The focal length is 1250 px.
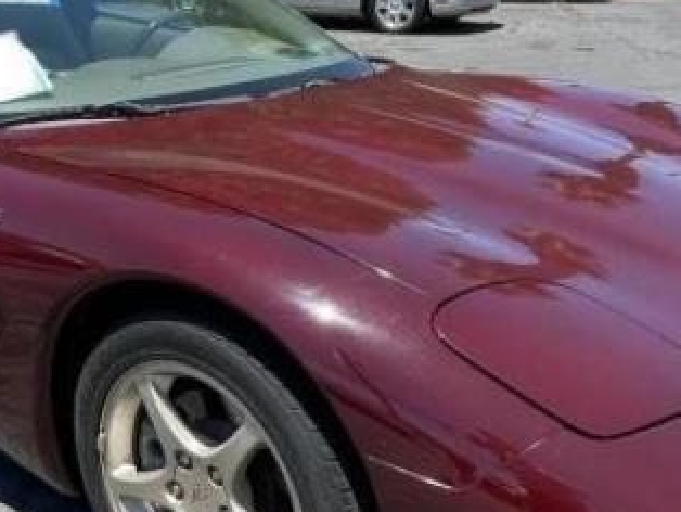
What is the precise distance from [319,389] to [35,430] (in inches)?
31.6

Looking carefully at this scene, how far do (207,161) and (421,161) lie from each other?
1.49 ft

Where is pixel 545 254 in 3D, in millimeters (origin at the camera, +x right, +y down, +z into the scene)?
(360, -1, 2234)

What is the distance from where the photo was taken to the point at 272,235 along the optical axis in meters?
2.13

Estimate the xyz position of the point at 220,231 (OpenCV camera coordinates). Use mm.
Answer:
(-209, -43, 2151)

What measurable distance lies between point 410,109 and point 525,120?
279mm

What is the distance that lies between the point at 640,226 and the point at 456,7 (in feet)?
36.8

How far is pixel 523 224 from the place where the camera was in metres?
2.35

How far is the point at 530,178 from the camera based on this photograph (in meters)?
2.61

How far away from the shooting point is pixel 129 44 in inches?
128

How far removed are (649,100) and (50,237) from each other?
191 centimetres

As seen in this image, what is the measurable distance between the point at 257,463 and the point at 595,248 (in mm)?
726

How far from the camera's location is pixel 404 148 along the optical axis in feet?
8.83

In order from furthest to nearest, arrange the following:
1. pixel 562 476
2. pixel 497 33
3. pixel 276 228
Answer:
pixel 497 33, pixel 276 228, pixel 562 476

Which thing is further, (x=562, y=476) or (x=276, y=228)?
(x=276, y=228)

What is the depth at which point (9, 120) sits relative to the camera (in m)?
2.75

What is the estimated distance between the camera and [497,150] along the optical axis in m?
2.76

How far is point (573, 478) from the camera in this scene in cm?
179

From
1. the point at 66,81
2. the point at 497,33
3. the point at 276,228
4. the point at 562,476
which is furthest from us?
the point at 497,33

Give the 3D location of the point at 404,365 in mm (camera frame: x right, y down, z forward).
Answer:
(97, 167, 1902)

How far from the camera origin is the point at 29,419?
2.48 meters

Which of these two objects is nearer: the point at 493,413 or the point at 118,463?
the point at 493,413

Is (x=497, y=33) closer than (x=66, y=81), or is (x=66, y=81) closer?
(x=66, y=81)
